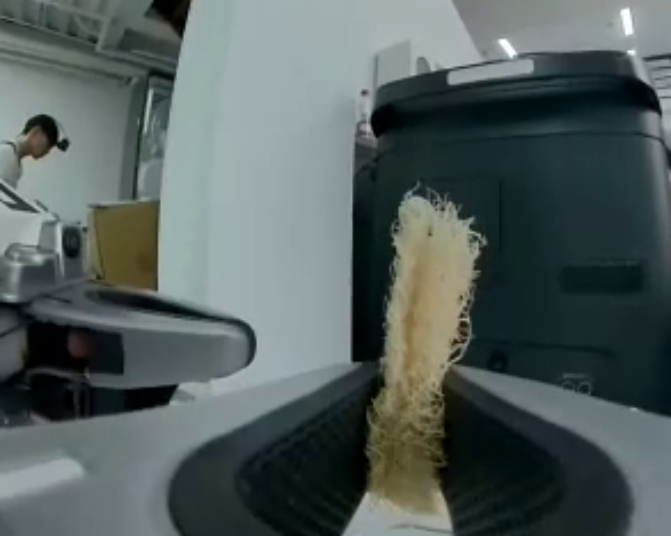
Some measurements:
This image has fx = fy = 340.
Q: am i right that the point at x=353, y=500 is further from camera than the point at x=516, y=37
True or false?
A: False
Q: Is the black bin located at x=566, y=200 less than 90 cm from the camera? True or false?
A: True
